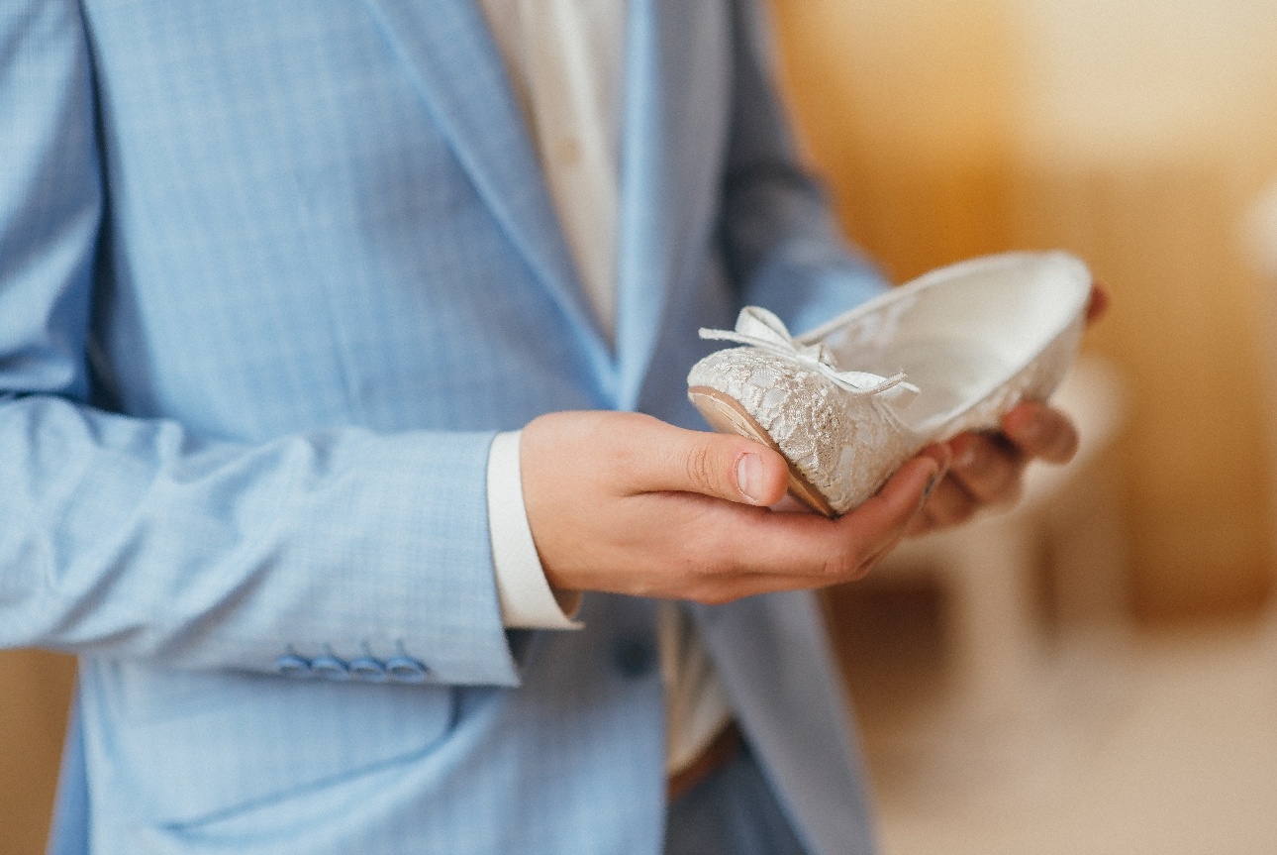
Q1. I need the width of the white bridal flat shoe at (894,371). Report lengths in cm. Roughly is fine. Just the number.
A1. 8

Q2. Not the pixel distance, the real one: how far is the shirt cuff at (521,549) from the white bridal flat shoe at (894,371) in cm? Roughly is fine. Just the number.
A2. 25

Q3. Let me know the length of the ribbon tie on shoe at (810,354). Report lengths in cm. Roughly is fine. Just the number.
A3. 10

